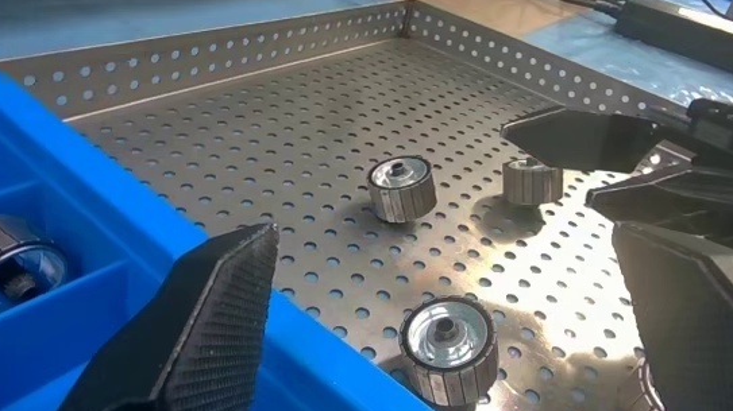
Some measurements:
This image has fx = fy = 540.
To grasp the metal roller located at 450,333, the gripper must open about 3.3 cm.
